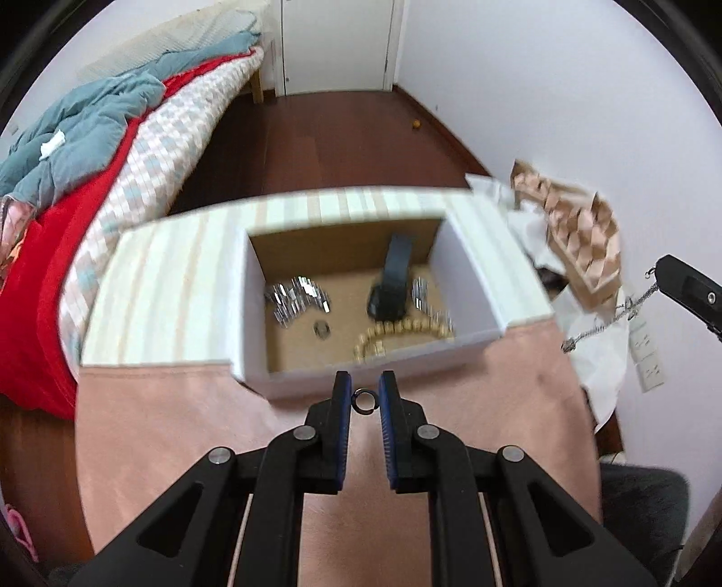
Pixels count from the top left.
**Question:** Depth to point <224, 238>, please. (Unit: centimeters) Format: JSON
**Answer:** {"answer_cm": 29.0}

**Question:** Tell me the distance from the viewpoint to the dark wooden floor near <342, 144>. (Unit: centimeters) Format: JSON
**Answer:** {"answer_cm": 121.7}

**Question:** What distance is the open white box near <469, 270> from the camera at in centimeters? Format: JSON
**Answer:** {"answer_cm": 21.1}

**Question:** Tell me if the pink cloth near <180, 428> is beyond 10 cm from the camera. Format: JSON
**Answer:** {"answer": true}

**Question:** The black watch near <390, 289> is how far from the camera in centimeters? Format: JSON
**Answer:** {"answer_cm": 21.8}

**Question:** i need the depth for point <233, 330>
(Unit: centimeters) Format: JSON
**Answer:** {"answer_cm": 16.2}

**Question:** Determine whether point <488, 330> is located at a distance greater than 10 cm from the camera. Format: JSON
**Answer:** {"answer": true}

